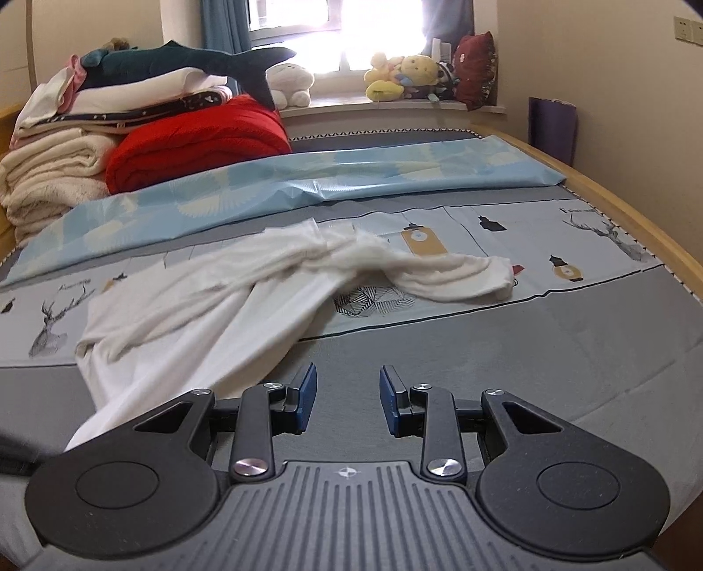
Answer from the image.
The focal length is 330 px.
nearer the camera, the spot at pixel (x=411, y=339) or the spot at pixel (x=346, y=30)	The spot at pixel (x=411, y=339)
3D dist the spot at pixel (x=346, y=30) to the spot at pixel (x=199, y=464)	235.0 cm
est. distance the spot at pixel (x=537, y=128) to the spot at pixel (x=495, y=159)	47.8 cm
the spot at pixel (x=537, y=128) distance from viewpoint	108.5 cm
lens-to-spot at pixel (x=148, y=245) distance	67.2 cm
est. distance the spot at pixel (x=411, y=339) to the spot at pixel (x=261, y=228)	43.0 cm
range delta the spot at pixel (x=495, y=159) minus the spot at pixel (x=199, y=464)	82.9 cm
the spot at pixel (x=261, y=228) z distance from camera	67.7 cm
